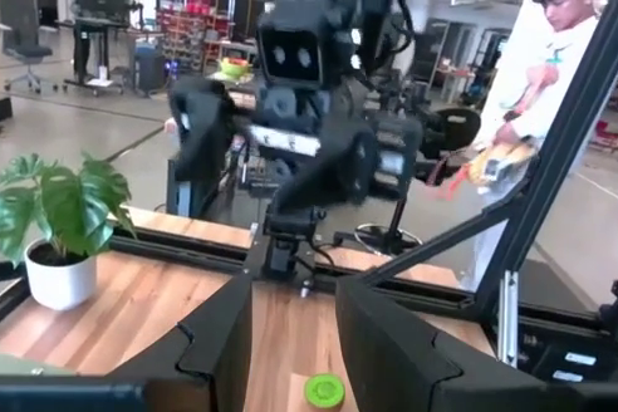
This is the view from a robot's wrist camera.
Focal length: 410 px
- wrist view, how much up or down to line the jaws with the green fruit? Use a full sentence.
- The end-effector-frame vertical offset from the gripper line to the green fruit comes out to 293 mm down.
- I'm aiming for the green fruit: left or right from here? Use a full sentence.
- Compared with the jaws, the green fruit is off to the right.
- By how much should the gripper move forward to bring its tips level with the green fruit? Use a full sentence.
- The axial distance from the jaws to the green fruit is 293 mm.
